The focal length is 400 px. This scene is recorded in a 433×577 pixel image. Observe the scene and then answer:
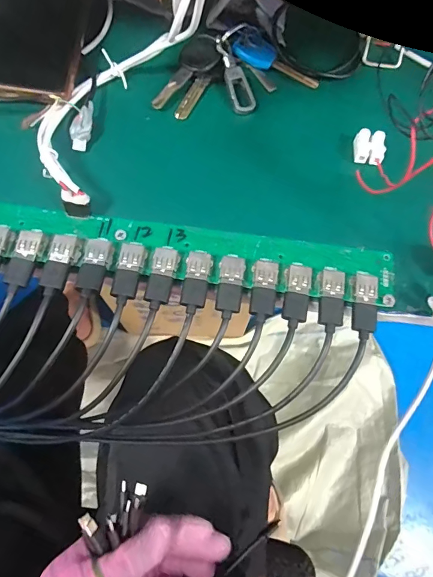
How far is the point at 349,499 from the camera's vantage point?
2.770 feet

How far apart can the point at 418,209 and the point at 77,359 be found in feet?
1.848

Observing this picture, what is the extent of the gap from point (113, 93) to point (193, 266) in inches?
5.79

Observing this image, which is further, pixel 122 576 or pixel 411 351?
pixel 411 351

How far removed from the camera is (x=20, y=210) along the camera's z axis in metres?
0.245

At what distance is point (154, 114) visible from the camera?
281mm

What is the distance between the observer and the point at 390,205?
26.3 cm

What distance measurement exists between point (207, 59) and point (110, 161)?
101 millimetres

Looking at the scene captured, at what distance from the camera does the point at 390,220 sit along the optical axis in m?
0.262

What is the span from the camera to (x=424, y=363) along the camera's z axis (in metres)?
0.974

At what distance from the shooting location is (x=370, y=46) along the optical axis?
1.002 feet

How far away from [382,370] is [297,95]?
0.749 m

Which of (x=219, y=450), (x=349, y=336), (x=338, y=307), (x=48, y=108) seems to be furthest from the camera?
(x=349, y=336)

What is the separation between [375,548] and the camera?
0.760 meters

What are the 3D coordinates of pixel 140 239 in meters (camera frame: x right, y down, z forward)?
(-0.047, -0.030, 0.245)

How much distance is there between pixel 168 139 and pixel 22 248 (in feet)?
0.402

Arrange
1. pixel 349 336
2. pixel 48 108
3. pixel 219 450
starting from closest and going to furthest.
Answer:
1. pixel 48 108
2. pixel 219 450
3. pixel 349 336

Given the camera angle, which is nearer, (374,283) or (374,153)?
(374,283)

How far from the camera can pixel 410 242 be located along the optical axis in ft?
0.849

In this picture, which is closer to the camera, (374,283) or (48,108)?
(374,283)

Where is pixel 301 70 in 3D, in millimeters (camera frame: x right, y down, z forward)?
(64, -163, 301)

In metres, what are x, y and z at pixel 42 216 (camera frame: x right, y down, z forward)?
(-0.106, -0.044, 0.246)

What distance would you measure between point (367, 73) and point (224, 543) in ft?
1.181
